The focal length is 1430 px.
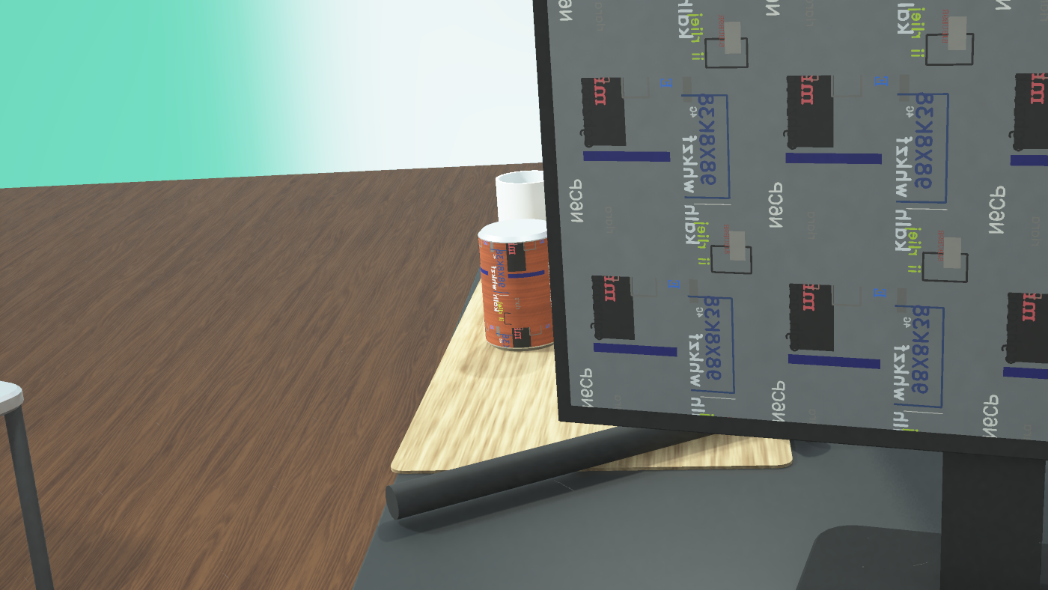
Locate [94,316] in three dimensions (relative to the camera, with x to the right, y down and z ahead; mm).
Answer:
(-1268, 63, 4233)

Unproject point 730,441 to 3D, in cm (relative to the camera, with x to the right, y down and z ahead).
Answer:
(15.8, 11.2, 109.7)

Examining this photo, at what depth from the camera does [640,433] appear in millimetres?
1070

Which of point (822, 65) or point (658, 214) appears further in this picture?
point (658, 214)

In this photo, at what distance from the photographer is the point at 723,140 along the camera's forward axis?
799mm

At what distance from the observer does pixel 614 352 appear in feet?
2.826

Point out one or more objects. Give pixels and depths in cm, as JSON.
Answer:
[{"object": "can", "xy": [516, 284], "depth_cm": 130.7}]

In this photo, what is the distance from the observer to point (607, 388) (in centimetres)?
87.0

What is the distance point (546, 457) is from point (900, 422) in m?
0.303

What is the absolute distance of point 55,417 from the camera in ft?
11.291

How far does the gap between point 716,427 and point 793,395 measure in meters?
0.051

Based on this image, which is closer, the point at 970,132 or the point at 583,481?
the point at 970,132

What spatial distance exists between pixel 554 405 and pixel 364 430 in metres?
2.084

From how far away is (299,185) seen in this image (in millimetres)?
5828

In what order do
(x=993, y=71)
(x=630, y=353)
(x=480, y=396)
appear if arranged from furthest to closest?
1. (x=480, y=396)
2. (x=630, y=353)
3. (x=993, y=71)

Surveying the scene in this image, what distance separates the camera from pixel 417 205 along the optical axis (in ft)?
17.528

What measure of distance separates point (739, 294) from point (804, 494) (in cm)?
24.2

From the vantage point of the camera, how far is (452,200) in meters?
5.388
